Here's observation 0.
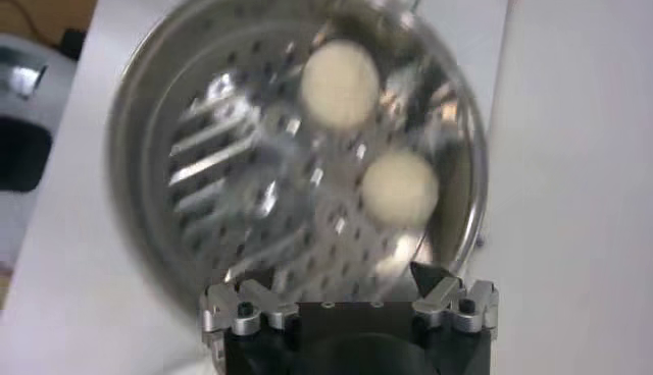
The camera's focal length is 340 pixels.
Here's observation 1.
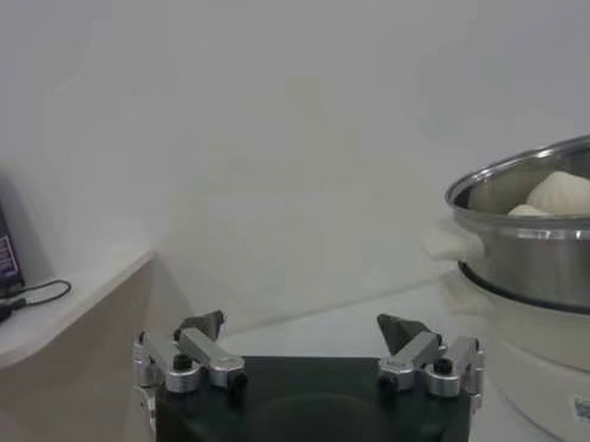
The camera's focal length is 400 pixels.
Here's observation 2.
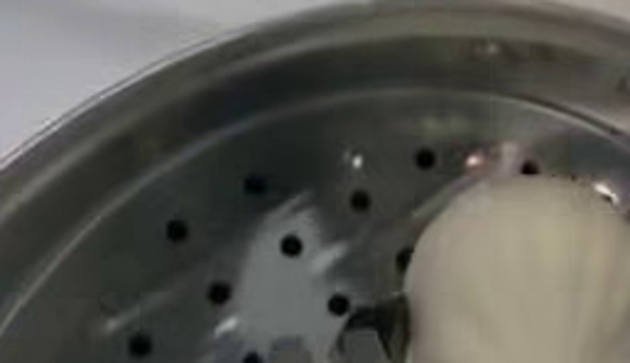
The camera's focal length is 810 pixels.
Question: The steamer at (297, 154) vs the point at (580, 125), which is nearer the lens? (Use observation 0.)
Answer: steamer at (297, 154)

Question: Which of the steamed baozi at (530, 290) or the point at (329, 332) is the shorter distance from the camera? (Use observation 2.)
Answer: steamed baozi at (530, 290)

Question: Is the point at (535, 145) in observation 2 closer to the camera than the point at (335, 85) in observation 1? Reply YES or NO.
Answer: YES

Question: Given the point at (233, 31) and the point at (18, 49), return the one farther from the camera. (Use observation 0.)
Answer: point at (18, 49)

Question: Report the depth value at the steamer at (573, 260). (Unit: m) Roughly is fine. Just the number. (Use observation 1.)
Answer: 0.28

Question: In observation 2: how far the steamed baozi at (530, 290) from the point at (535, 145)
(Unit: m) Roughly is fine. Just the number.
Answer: 0.05

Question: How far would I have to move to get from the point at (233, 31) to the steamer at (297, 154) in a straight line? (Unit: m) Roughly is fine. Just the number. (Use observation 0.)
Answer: 0.12

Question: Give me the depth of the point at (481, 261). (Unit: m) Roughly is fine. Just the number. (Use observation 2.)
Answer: 0.23

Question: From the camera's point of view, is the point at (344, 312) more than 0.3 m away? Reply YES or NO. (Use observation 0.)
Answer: NO

